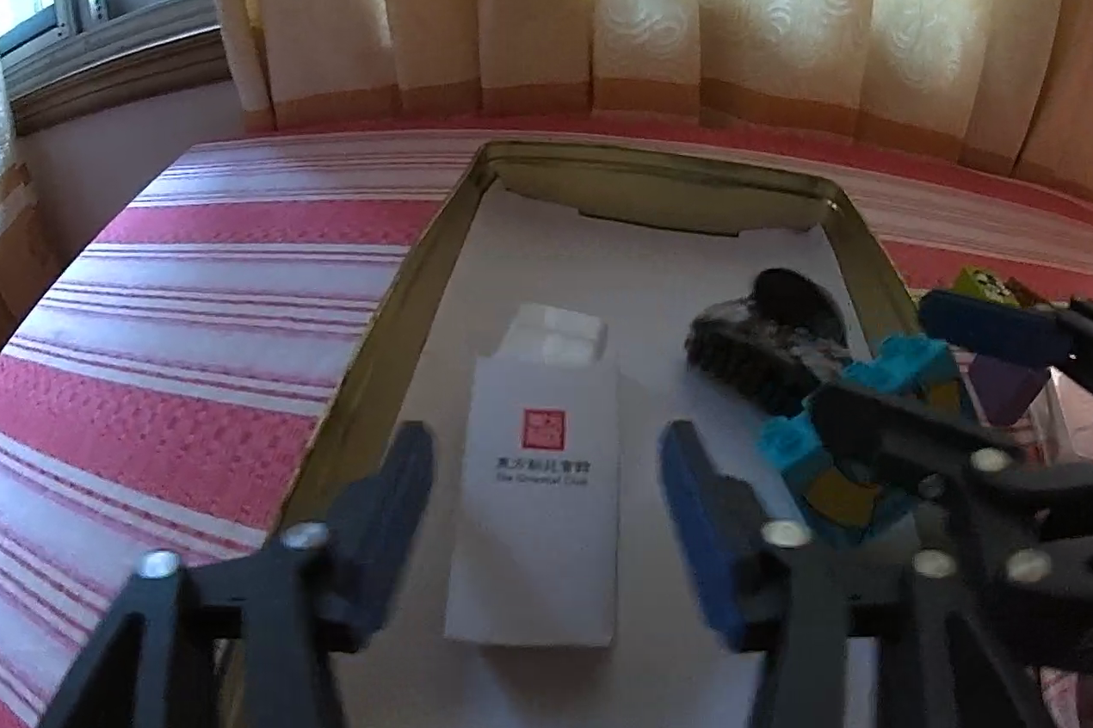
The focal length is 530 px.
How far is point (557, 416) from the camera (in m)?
0.14
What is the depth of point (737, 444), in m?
0.18
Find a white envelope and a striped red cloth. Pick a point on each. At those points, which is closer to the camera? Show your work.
White envelope: pixel (537, 503), depth ≈ 12.4 cm
Striped red cloth: pixel (156, 364), depth ≈ 20.5 cm
Comparison: 12.4 < 20.5
Answer: white envelope
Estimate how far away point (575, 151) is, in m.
0.27
